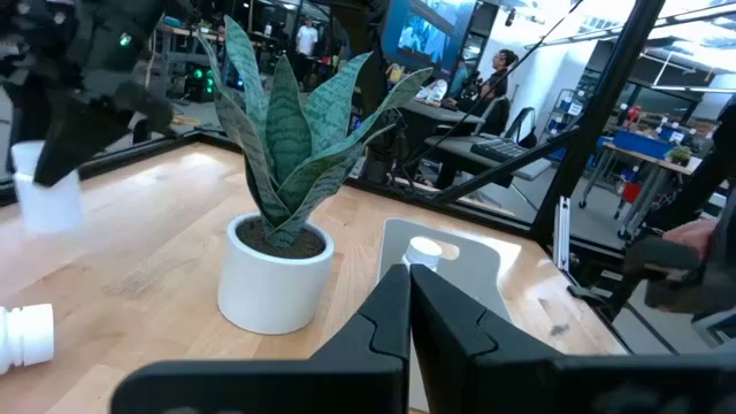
Does the white cylinder lie left or right of the jaws? -> left
What's the depth of the white cylinder in this frame in inches? -> 12.1
